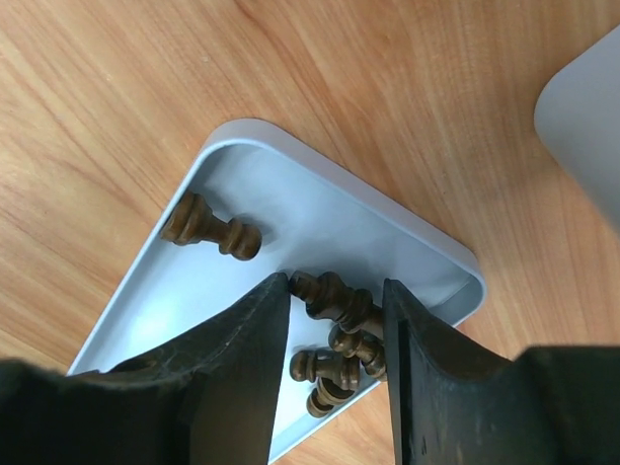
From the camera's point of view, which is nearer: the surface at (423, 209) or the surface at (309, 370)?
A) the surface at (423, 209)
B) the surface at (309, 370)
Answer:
A) the surface at (423, 209)
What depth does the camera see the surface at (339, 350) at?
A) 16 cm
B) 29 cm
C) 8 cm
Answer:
A) 16 cm
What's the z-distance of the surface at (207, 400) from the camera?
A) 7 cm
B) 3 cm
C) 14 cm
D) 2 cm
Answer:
A) 7 cm
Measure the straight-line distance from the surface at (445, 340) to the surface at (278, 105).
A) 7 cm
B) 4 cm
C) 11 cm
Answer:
A) 7 cm
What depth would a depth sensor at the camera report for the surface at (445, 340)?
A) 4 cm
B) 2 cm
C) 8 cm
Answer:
C) 8 cm
